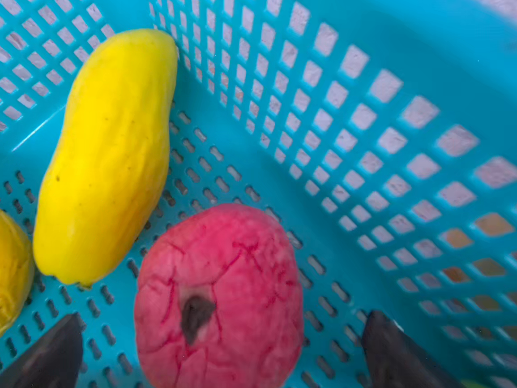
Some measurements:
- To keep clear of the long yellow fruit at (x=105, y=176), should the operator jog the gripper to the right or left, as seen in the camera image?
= right
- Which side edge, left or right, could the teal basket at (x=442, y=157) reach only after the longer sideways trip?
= left
